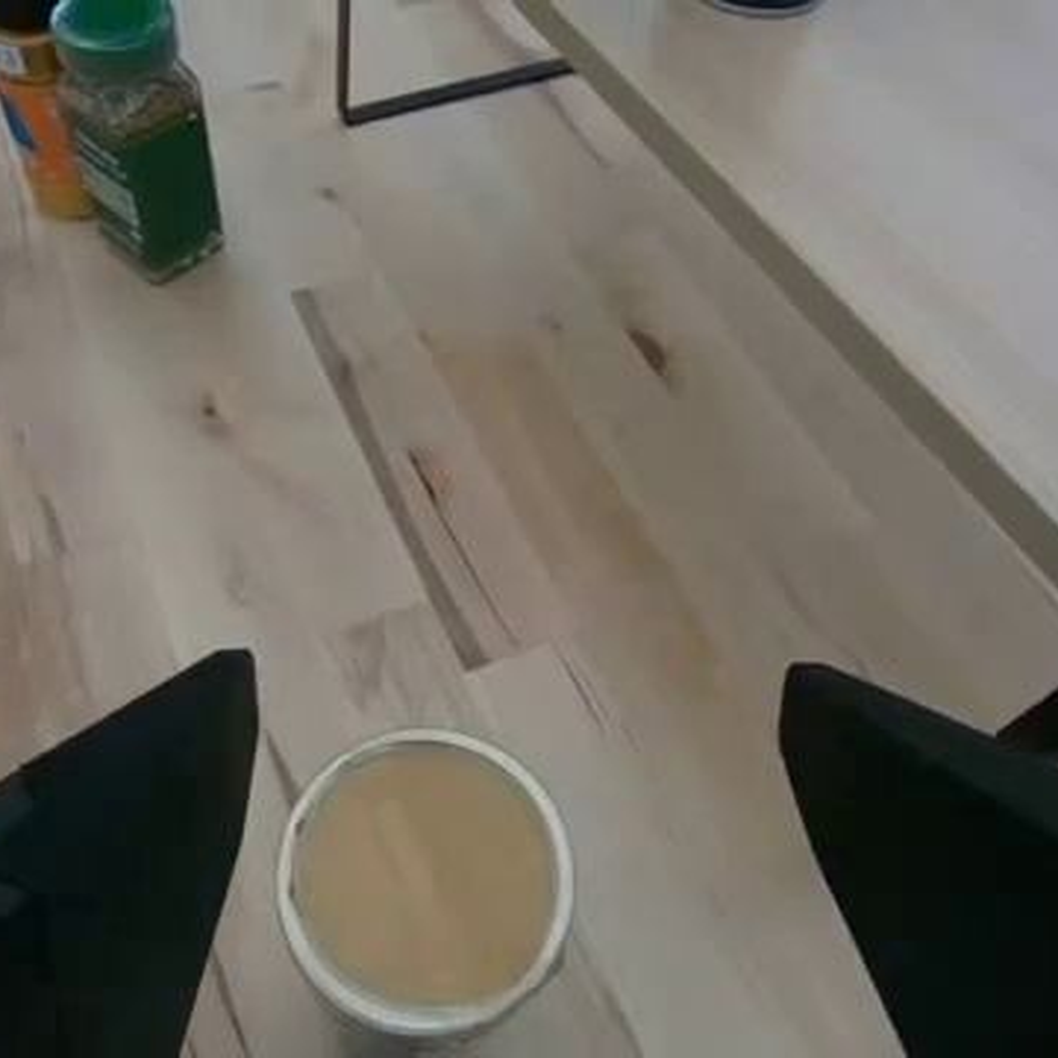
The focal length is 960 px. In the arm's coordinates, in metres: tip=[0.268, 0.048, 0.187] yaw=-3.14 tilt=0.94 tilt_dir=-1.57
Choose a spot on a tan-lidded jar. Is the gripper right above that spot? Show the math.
Tan-lidded jar: at (421, 874)
Going straight down, the gripper lands at: (489, 889)
Gap right in the picture ≈ -0.013 m
Gap up in the picture ≈ 0.003 m
Picture right, in the arm's axes = (cos(yaw), sin(yaw)) = (cos(-3.14), sin(-3.14)) = (-1.000, -0.002)
Picture up, in the arm's axes = (-sin(yaw), cos(yaw)) = (0.002, -1.000)
Move = gap right × picture right + gap up × picture up = -0.013 × (-1.000, -0.002) + 0.003 × (0.002, -1.000) = (0.013, -0.003) m
Target = tip + move = (0.268, 0.048) + (0.013, -0.003) = (0.281, 0.045) m
Distance to move = √(0.013² + (-0.003)²) = 0.013 m
Lined up (within 0.02 m)? 0.013 < 0.02, so yes
